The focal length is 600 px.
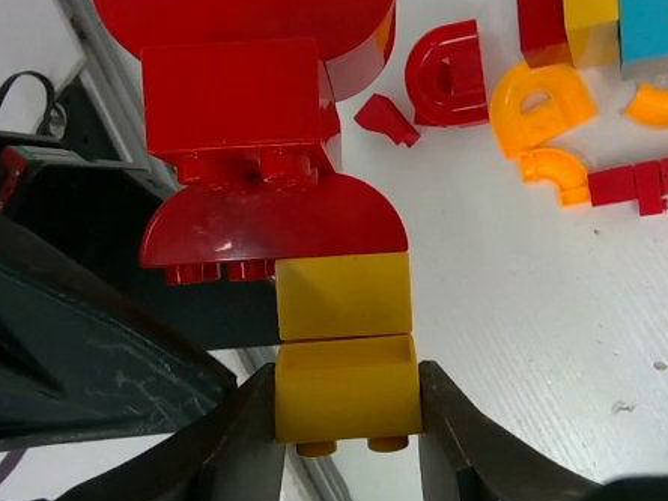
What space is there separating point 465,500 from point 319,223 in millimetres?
79

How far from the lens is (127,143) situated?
1.535 feet

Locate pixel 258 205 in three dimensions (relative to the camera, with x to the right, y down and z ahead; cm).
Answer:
(-1.7, -1.0, 13.7)

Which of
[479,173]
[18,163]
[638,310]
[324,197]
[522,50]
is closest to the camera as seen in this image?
[324,197]

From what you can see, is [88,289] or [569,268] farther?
[569,268]

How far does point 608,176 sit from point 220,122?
0.21 m

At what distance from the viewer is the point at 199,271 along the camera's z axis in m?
0.14

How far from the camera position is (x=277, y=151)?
4.48 inches

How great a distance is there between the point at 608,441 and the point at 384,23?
0.806 feet

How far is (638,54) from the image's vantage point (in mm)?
214

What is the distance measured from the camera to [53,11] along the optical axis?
1.676 feet

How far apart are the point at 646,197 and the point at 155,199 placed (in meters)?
0.20

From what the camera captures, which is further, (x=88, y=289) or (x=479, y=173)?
(x=479, y=173)

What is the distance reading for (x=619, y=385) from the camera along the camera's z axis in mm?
277

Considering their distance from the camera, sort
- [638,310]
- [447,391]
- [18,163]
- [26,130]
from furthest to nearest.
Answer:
[26,130], [638,310], [18,163], [447,391]

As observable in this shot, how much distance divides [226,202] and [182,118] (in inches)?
1.19

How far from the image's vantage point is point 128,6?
0.404 feet

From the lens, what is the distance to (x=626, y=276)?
27.4 centimetres

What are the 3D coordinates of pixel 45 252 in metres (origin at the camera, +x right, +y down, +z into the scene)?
(-0.058, 0.001, 0.123)

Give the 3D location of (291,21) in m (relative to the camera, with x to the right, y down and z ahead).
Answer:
(-0.008, -0.045, 0.122)

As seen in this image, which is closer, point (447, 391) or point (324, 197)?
point (447, 391)

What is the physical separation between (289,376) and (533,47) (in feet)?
0.61

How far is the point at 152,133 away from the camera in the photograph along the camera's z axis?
0.11 meters
